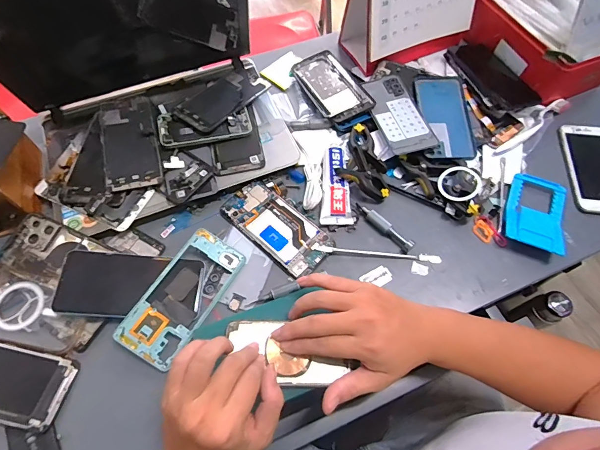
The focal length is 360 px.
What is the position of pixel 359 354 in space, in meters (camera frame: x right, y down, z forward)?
(0.058, 0.128, 0.357)

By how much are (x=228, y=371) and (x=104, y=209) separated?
0.908 feet

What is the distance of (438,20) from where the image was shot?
0.609 m

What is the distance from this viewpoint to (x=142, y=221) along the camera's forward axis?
493 mm

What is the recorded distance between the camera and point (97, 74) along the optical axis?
1.860 ft

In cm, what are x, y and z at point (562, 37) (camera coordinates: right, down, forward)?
(40.8, -29.1, 56.0)

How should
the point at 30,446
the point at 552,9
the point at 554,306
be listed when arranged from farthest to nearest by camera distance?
the point at 554,306 > the point at 552,9 > the point at 30,446

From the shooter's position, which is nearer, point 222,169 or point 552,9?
point 222,169

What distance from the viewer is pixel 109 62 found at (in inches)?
22.40

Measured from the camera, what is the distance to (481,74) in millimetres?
648

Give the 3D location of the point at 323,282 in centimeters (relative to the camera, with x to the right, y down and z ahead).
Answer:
(2.6, 6.3, 39.8)

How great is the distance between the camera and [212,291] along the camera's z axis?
0.455 m

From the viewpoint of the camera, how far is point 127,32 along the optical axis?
22.43 inches

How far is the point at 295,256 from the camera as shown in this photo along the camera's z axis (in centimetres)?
46.8

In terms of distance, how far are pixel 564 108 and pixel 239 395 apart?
0.640m

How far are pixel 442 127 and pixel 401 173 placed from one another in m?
0.097

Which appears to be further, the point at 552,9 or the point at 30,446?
the point at 552,9

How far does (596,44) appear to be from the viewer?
55.4 cm

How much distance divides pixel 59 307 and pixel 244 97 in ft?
1.271

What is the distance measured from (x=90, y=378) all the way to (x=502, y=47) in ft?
2.520

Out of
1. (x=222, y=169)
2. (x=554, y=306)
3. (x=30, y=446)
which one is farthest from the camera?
(x=554, y=306)

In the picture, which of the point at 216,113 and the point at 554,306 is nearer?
the point at 216,113

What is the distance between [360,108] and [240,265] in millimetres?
303
